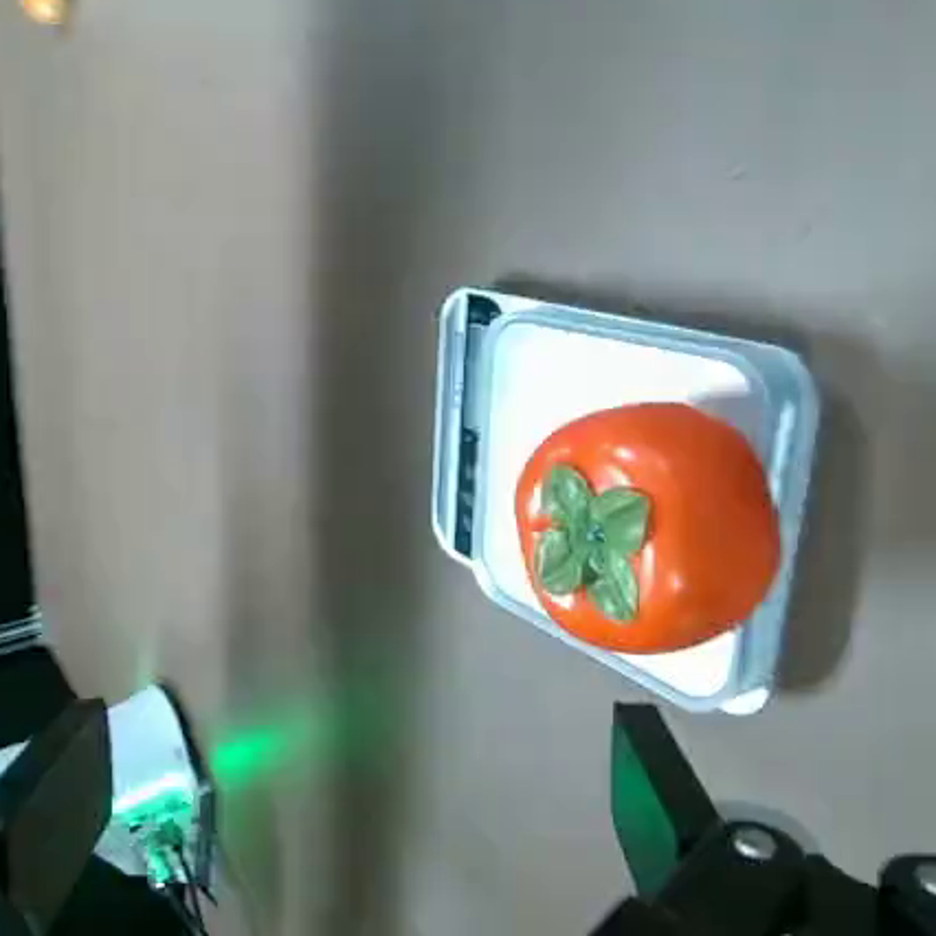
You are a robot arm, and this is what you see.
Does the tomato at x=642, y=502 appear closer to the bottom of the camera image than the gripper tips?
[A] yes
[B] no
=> B
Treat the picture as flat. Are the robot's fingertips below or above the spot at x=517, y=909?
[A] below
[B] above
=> B
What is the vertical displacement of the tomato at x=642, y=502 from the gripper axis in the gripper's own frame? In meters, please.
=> Up by 0.018 m
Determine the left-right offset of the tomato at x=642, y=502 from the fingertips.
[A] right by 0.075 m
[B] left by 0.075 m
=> A
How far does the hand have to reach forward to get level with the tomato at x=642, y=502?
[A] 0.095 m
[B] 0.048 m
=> A
